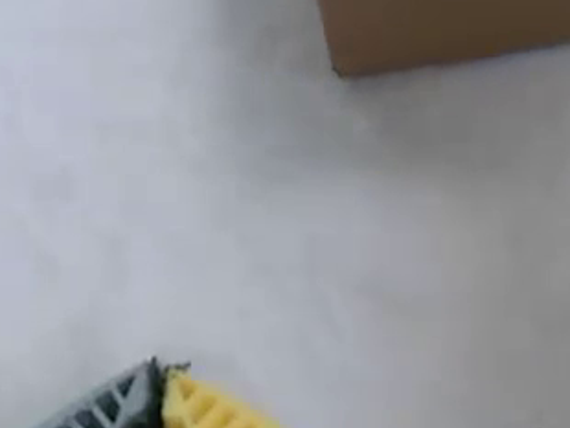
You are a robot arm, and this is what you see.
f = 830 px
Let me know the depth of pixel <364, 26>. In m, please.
It's 0.19m away.
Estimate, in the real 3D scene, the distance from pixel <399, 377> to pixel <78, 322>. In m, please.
roughly 0.07m
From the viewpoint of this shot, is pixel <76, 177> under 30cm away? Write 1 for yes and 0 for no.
1
